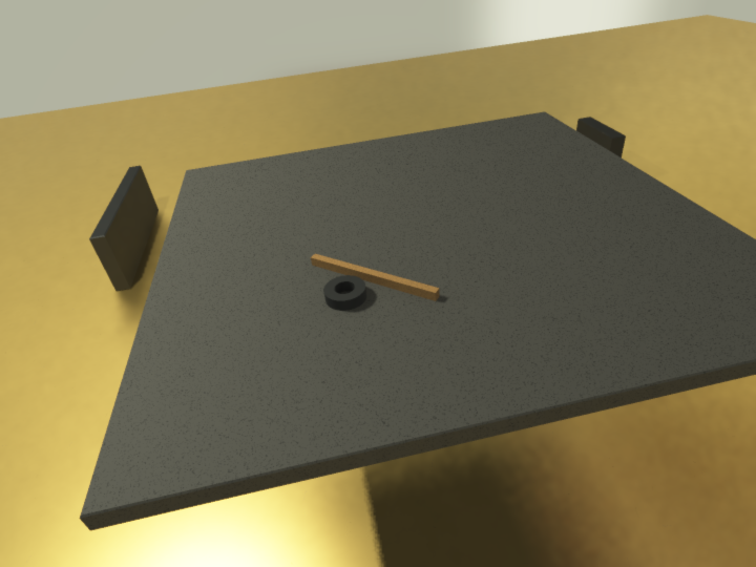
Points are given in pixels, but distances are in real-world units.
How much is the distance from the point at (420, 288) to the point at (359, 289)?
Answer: 9.2 centimeters
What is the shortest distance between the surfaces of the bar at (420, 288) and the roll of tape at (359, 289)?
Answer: 1.7 centimeters
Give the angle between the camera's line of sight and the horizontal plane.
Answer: 36 deg
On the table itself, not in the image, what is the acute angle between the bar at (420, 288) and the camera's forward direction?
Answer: 54 deg
